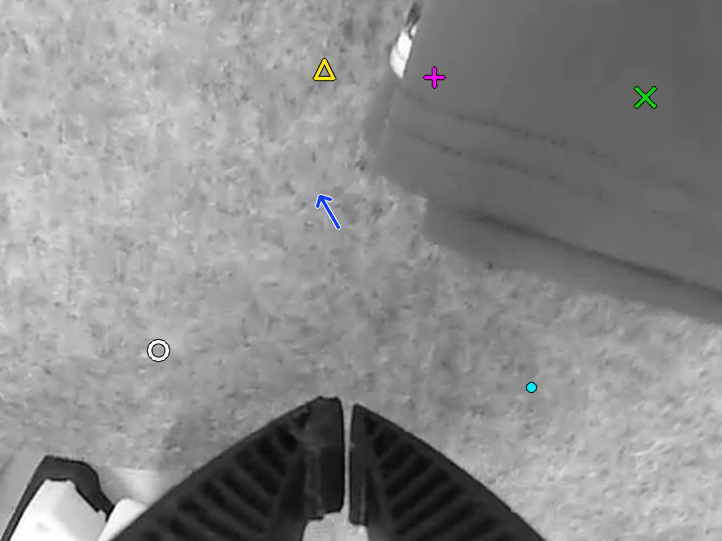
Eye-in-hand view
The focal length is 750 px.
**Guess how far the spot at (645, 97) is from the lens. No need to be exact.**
5 inches.

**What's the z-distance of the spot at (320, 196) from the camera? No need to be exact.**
8 inches.

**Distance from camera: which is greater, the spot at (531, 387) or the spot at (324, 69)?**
The spot at (531, 387).

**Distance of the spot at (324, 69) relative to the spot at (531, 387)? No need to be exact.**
4 inches.

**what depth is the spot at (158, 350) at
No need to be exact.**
9 inches.

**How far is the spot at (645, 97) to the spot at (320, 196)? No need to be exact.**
3 inches.

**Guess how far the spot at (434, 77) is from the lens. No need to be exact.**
5 inches.

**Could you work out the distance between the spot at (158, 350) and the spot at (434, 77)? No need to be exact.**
5 inches.

